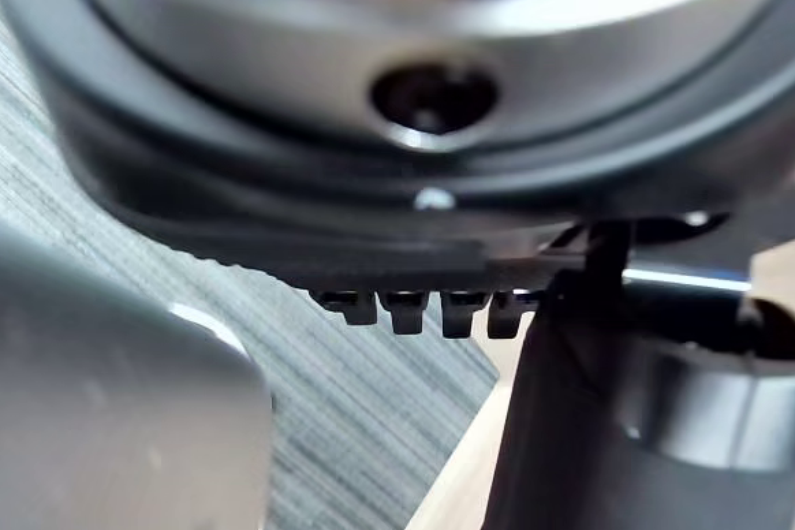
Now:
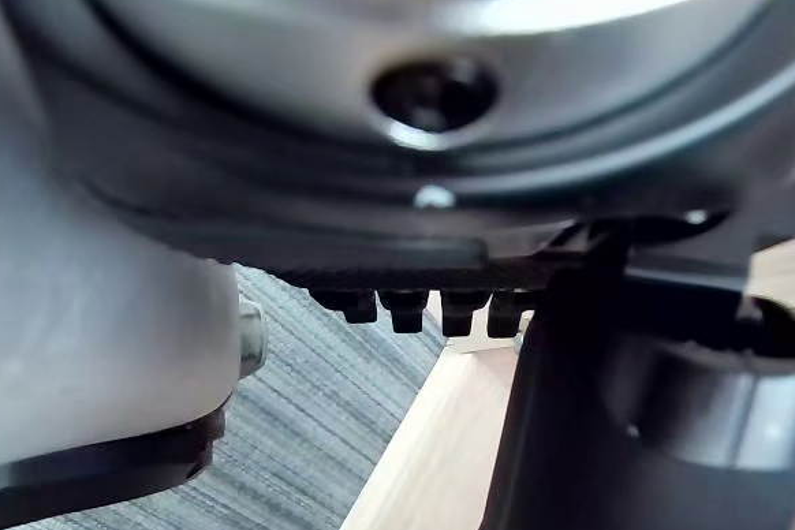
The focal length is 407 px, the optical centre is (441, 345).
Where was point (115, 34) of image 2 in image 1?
on the gripper
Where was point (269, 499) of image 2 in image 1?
[359, 491]
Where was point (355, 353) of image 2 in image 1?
[425, 384]
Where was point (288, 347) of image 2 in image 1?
[375, 378]
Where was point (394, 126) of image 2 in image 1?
moved
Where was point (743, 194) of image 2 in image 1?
on the gripper
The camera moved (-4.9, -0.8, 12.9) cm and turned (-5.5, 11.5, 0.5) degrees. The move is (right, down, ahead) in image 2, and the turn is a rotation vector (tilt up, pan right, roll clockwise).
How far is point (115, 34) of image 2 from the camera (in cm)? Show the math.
Same point in image 1: it moves with the camera, so can't triangulate
Depth by eye ~ 4.2 cm
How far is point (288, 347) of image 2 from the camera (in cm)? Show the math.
Same point in image 1: (375, 378)
Lens distortion: small
Without the rotation = (375, 378) rotated by (5.5, -11.5, -0.5) degrees = (288, 340)
Disparity in y = 340 - 347 = -7 px, too small to triangulate
Depth by eye ~ 46.3 cm
